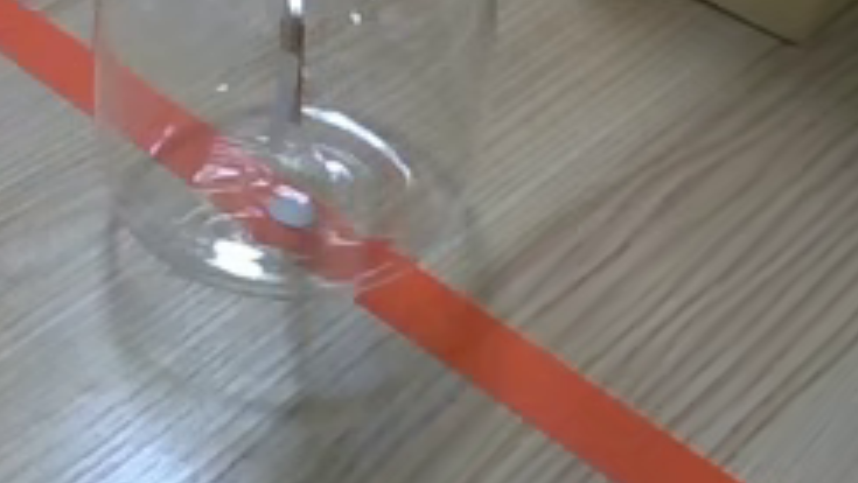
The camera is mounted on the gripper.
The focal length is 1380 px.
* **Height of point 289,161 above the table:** 45 millimeters
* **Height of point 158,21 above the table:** 70 millimeters
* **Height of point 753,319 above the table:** 0 millimeters
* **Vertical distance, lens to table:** 241 millimeters
